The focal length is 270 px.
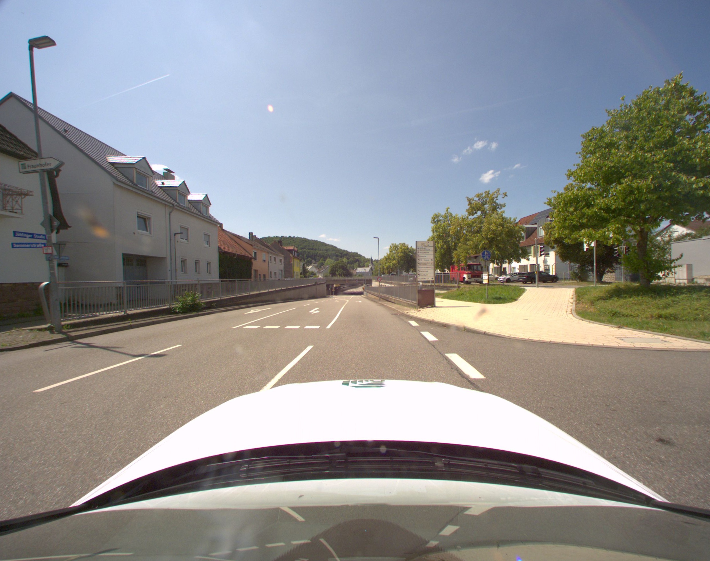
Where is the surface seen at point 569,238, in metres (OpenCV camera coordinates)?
(9.11, -1.75, 11.56)

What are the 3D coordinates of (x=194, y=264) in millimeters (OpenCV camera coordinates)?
(-15736, -1377, 25195)

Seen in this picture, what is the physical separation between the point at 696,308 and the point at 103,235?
26.9 metres

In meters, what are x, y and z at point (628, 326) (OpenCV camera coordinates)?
(7.21, 1.27, 7.14)

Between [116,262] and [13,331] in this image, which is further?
[116,262]

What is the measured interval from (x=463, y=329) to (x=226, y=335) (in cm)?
746

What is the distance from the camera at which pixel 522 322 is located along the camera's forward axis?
8.88m

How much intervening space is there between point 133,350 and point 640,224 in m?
17.3

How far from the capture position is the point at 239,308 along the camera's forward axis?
18.3 metres

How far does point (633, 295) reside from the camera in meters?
10.1

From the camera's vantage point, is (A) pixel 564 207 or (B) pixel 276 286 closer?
(A) pixel 564 207

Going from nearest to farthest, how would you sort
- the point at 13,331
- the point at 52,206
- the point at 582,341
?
1. the point at 582,341
2. the point at 13,331
3. the point at 52,206

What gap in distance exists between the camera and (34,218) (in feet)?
39.9

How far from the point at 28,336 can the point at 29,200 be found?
920cm

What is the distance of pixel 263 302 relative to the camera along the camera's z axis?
2558cm

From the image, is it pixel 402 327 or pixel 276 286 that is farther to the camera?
pixel 276 286

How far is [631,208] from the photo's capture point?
1095cm

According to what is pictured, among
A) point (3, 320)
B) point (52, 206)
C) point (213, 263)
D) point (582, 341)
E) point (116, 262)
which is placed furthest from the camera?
point (213, 263)

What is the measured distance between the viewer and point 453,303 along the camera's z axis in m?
16.2

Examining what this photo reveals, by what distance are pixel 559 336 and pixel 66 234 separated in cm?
2495

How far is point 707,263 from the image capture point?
19.8 m

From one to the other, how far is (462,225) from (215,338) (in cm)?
2346

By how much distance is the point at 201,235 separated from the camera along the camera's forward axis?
87.2 feet
